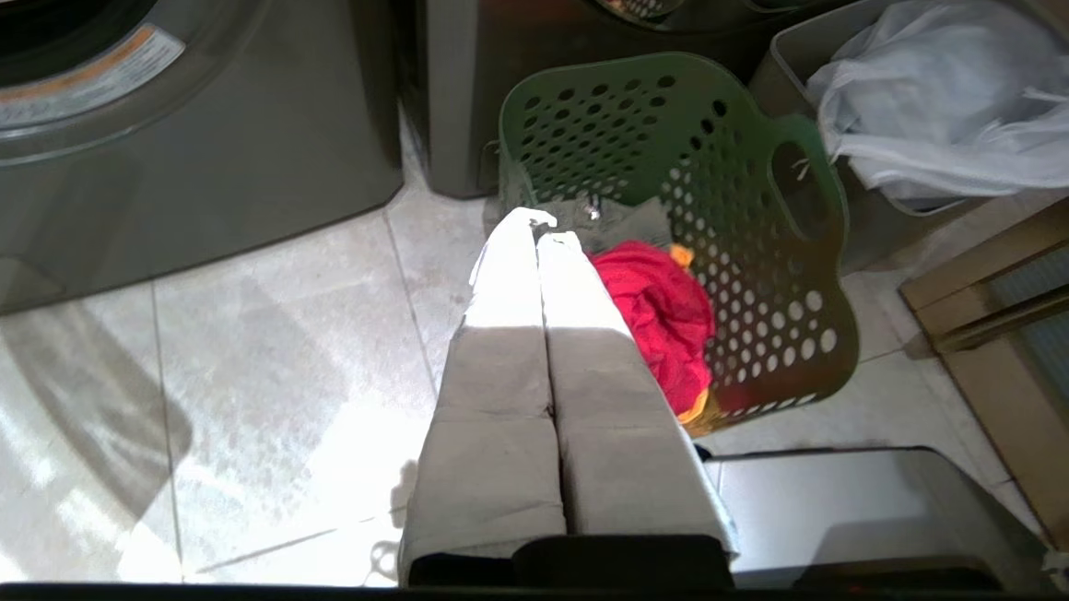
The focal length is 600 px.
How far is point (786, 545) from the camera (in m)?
0.50
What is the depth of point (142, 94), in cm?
55.8
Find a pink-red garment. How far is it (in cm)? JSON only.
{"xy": [657, 293], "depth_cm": 65.2}
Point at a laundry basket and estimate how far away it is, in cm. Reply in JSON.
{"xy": [632, 129], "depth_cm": 72.8}
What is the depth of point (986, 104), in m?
0.62
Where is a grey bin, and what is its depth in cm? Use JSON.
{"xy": [886, 226], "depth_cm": 63.0}
